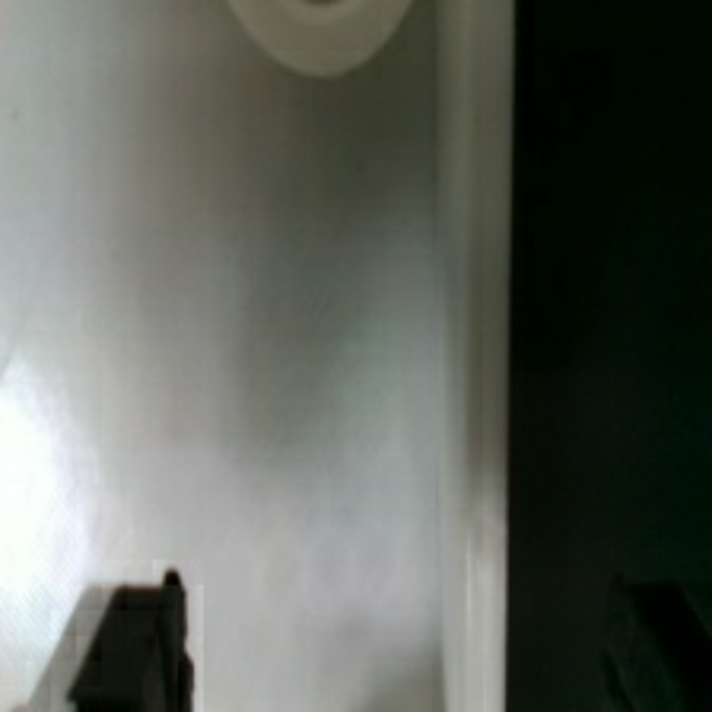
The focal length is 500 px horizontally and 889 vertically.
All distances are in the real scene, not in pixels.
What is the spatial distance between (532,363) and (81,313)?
92mm

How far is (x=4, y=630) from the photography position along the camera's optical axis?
11.7 cm

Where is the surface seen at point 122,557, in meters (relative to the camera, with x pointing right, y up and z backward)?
(-0.054, -0.027, -0.115)

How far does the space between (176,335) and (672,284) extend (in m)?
0.107

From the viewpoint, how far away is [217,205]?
4.04 inches

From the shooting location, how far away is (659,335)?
0.365 feet

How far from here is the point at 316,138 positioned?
10.1cm

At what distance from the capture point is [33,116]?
98 millimetres

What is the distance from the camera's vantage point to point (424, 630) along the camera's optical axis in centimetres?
11.8

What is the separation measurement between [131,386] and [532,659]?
91 millimetres

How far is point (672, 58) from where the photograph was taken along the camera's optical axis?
101 millimetres

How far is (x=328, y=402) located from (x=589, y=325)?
5.3 cm

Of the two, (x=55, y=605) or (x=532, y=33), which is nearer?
(x=532, y=33)

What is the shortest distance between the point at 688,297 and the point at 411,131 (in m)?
0.065

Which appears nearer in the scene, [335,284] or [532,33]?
[532,33]

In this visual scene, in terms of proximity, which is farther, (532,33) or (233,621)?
(233,621)

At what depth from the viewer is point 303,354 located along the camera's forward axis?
108 mm

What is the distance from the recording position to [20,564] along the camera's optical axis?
11.5 centimetres

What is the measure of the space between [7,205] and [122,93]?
2.7 centimetres

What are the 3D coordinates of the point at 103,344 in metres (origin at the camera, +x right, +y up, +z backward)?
(-0.055, 0.001, -0.107)

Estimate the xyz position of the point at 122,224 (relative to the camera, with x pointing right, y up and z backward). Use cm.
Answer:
(-4.9, 1.4, -10.3)
